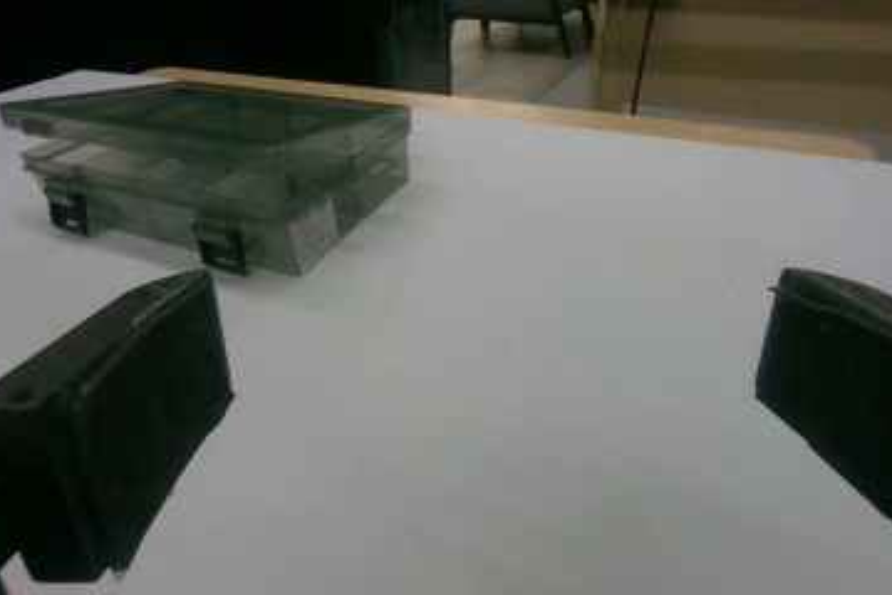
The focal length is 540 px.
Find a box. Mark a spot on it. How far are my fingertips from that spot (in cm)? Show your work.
Where the fingertips would meet: pixel (495, 328), depth: about 11.2 cm
Box: pixel (239, 174), depth: about 28.0 cm
Ahead = object depth - fingertip depth = 28.0 - 11.2 = 16.8 cm
Right of the fingertips: about -12.0 cm
Down from the fingertips: about -7.0 cm
Distance = sqrt(ahead^2 + right^2 + down^2) = sqrt(16.8^2 + (-12.0)^2 + (-7.0)^2) = 21.8 cm
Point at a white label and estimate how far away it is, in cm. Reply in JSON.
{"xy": [313, 229], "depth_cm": 27.7}
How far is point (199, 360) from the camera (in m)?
0.081
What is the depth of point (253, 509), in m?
0.174
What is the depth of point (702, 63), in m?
1.438
